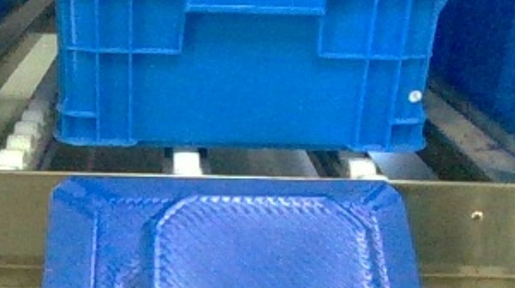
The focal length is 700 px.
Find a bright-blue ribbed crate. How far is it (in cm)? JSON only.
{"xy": [218, 33], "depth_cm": 55.0}
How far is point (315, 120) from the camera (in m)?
0.58
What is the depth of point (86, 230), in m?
0.07
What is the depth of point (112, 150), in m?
0.63
